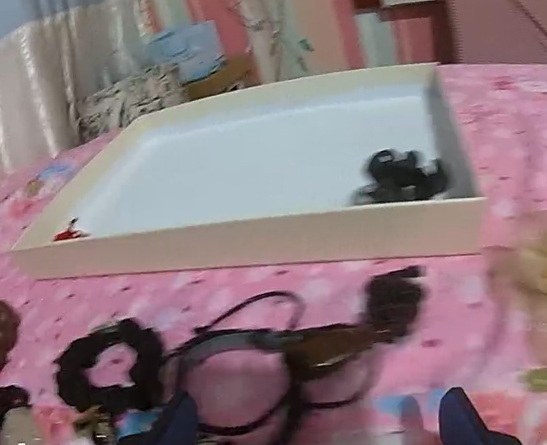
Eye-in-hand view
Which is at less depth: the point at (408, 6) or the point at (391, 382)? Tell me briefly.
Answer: The point at (391, 382), by the look of it.
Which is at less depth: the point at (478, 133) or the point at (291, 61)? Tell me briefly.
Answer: The point at (478, 133), by the look of it.
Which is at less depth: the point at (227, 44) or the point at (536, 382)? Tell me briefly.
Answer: The point at (536, 382), by the look of it.
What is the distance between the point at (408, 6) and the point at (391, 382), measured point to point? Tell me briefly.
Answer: It's about 104 cm.
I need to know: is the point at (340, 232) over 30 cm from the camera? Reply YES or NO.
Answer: NO
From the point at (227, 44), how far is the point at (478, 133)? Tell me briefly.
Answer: I get 97 cm.
